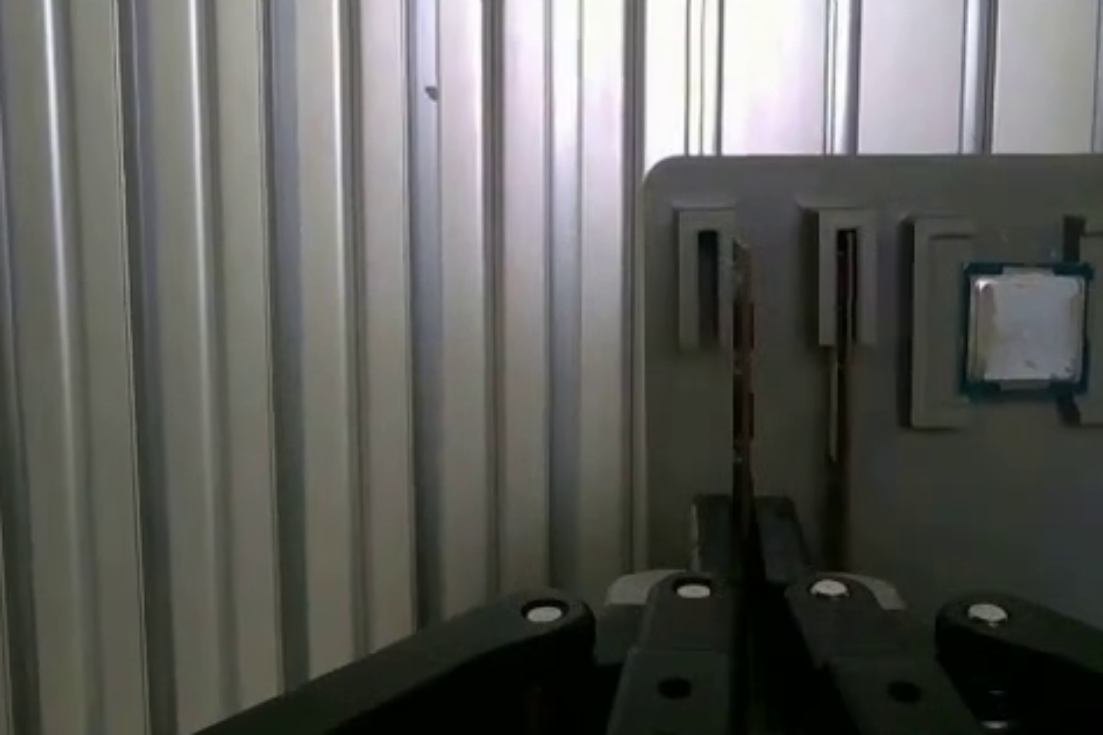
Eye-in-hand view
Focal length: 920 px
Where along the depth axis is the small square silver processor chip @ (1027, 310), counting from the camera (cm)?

24.6 centimeters

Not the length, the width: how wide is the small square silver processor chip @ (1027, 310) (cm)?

3.2 centimeters

